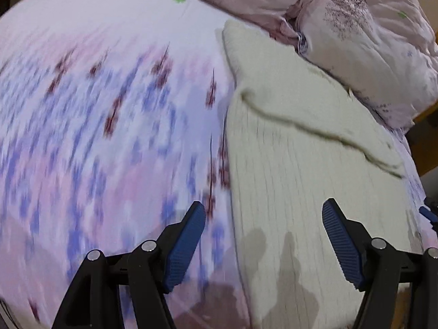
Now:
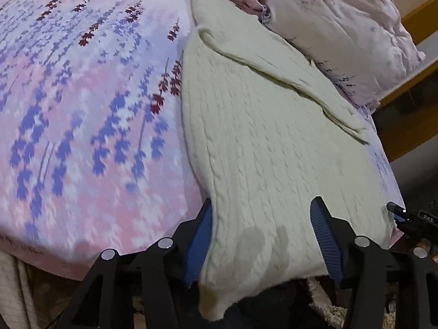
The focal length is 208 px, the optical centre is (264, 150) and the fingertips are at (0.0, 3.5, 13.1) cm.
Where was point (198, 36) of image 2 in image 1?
[241, 101]
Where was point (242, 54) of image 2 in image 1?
[286, 112]
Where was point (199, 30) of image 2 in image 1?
[241, 93]
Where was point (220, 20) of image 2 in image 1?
[259, 70]
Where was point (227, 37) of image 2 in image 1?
[270, 93]
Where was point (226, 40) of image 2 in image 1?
[269, 97]
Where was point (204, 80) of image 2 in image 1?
[252, 164]
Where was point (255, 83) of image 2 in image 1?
[303, 147]
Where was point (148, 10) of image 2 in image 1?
[178, 65]
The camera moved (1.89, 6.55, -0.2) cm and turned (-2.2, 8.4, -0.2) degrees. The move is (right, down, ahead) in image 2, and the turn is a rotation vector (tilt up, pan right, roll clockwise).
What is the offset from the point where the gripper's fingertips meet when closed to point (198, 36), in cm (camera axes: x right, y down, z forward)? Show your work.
In image 1: (241, 101)
Lens distortion: too large to triangulate
Depth ≈ 18.9 cm
Right of the camera ≈ -7.0 cm
Down from the camera ≈ -12.0 cm
Offset = (right, down, depth) − fingertips = (-7.0, -12.0, 18.9) − (0.0, 3.5, 13.1) = (-7.0, -15.5, 5.8) cm
Between the fingers? no
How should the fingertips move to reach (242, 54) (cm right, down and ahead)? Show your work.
In image 1: (286, 112)
Lens distortion: too large to triangulate
Depth ≈ 23.4 cm
Right of the camera ≈ -2.8 cm
Down from the camera ≈ -11.7 cm
Offset = (right, down, depth) − fingertips = (-2.8, -11.7, 23.4) − (0.0, 3.5, 13.1) = (-2.8, -15.2, 10.3) cm
Between the fingers? no
